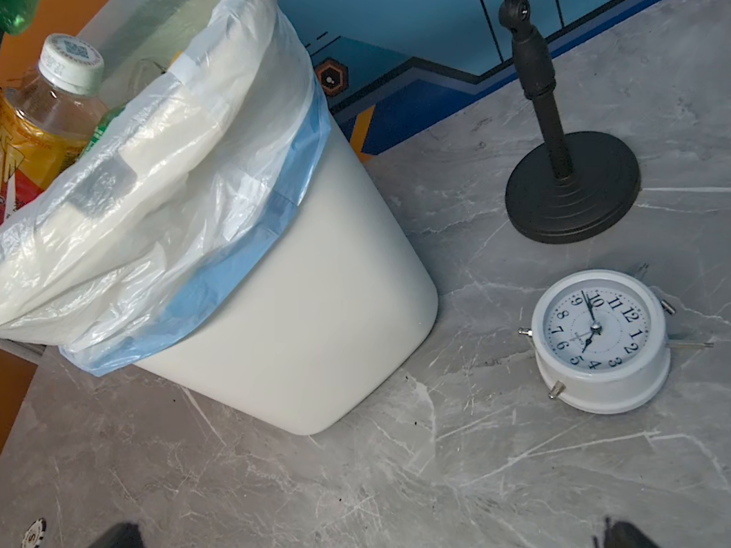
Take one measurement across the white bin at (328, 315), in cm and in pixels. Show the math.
True size ≈ 17.6 cm
Edge pixels: (234, 406), (393, 216)
Size in pixels = √((393 - 234)² + (406 - 216)²) = 248 px
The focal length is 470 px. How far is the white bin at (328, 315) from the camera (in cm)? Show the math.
Depth = focal length × true size / size in pixels = 470 × 17.6 / 248 = 33.4 cm
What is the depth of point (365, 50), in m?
0.542
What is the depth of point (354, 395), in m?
0.396
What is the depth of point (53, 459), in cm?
64.9
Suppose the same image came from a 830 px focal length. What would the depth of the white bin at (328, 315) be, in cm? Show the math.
Depth = focal length × true size / size in pixels = 830 × 17.6 / 248 = 58.9 cm
